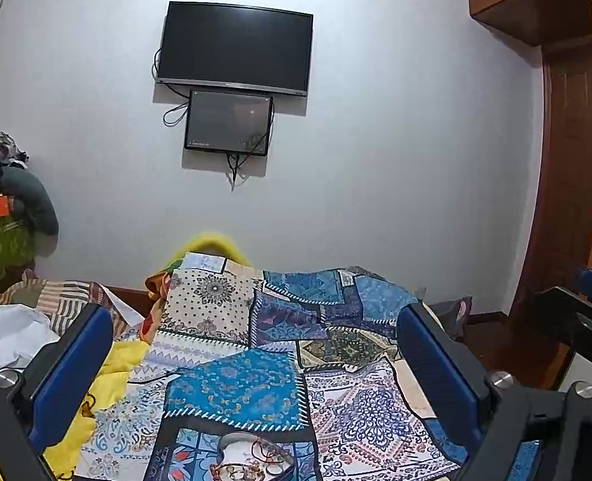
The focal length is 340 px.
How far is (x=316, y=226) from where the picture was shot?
177.9 cm

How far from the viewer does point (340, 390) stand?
0.55 metres

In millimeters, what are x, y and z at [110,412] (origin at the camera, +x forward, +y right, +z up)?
(413, -267, -268)

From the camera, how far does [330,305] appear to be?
3.329ft

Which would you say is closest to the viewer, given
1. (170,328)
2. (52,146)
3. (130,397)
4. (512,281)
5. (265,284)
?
(130,397)

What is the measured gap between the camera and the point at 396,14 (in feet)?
5.13

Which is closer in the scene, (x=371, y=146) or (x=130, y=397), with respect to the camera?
(x=130, y=397)

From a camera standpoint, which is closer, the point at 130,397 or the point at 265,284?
the point at 130,397

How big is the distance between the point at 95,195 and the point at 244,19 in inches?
45.90

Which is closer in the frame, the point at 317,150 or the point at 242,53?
the point at 242,53

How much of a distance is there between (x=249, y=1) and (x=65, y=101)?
109.6 centimetres

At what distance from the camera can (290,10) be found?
141.1 cm

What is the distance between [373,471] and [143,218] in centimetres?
157.8

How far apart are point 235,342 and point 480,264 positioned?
6.226 feet

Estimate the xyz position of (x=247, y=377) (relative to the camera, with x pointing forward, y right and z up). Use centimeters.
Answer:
(55.5, -7.9, -24.0)

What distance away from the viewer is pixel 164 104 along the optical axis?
1.48 meters

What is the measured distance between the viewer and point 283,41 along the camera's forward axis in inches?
56.88

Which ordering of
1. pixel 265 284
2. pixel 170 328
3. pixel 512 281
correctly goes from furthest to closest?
pixel 512 281
pixel 265 284
pixel 170 328

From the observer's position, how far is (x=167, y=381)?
0.50 meters

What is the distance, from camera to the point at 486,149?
1.87 m

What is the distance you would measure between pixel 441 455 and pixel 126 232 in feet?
5.47

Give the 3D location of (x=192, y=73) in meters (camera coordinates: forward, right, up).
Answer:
(1.404, -0.469, 0.777)

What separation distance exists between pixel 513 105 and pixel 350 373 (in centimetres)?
217.5
